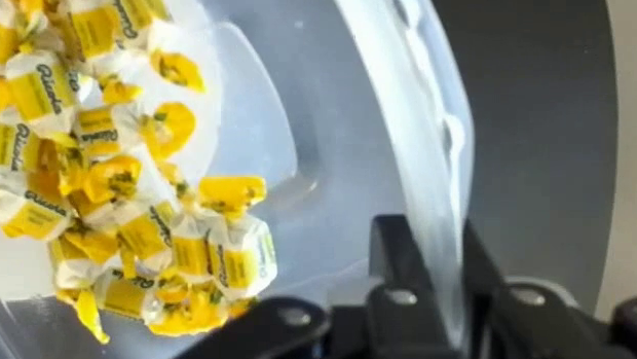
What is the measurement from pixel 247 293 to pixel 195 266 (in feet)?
0.054

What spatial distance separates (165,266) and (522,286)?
0.373 ft

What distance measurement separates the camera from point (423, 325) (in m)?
0.119

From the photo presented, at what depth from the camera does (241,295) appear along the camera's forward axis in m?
0.211

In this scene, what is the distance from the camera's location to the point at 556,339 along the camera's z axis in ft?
0.369

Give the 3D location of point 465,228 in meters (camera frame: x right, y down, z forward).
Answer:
(0.031, 0.011, 0.162)

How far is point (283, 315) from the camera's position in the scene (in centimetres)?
11.9

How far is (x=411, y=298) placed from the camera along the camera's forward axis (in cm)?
12.8

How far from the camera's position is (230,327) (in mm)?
118

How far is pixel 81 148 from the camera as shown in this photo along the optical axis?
0.703 ft

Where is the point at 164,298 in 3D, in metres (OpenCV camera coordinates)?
(-0.044, 0.034, 0.215)

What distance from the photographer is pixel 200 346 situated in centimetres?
11.2
